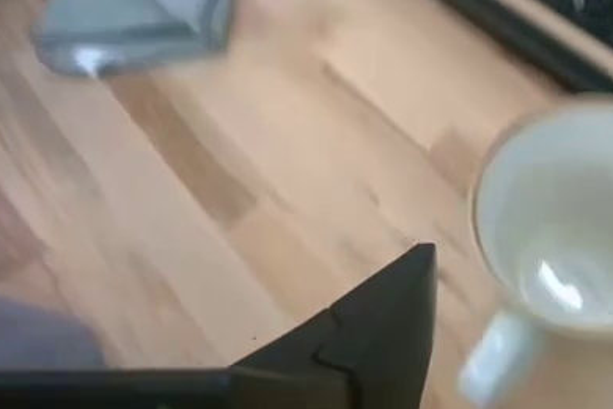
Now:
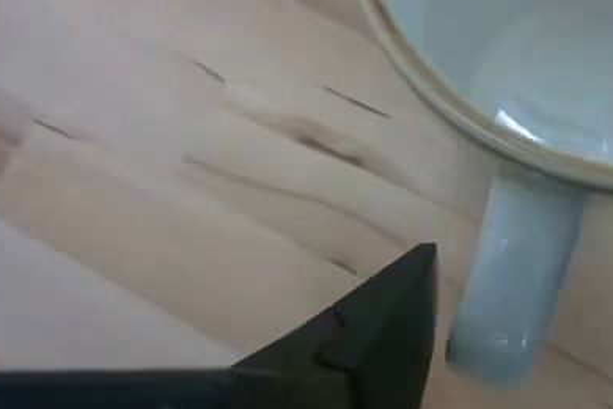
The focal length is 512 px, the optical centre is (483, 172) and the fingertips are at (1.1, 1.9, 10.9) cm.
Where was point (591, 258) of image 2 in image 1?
[559, 379]
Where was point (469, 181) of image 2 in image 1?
[493, 305]
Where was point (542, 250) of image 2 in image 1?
[517, 344]
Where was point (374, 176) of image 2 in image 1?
[447, 290]
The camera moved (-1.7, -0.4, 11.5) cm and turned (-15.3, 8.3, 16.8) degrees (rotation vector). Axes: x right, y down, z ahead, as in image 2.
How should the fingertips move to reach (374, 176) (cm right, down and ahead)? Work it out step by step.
Match in image 1: (447, 290)
Lens distortion: small, but the parallax is too slight for a reliable depth
Estimated depth ≈ 18.9 cm
Right of the camera = (x - centre x) · depth / focal length = (374 - 483) · 18.9 / 512 = -4.0 cm
Down from the camera = (y - centre y) · depth / focal length = (176 - 172) · 18.9 / 512 = 0.1 cm
From the fingertips = (right, down, depth) - fingertips = (-4.0, 0.1, 18.9) - (1.1, 1.9, 10.9) = (-5.1, -1.8, 8.0) cm
Between the fingers? no
